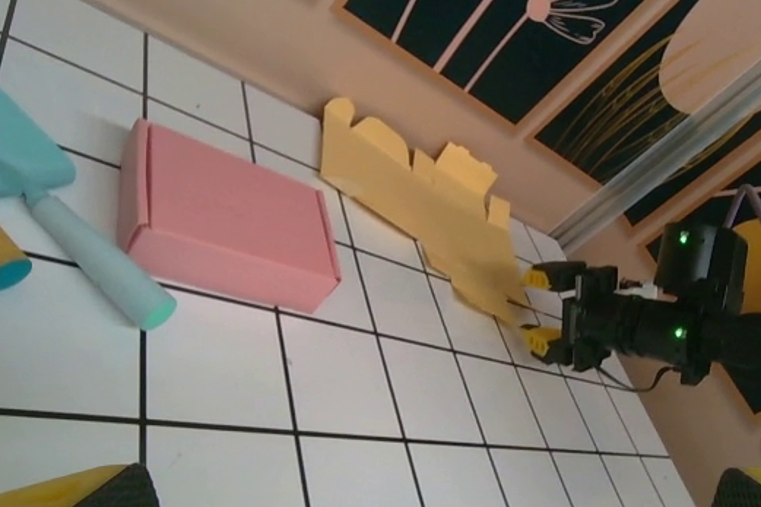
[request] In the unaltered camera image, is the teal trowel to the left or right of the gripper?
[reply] Left.
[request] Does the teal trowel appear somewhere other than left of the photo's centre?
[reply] No.
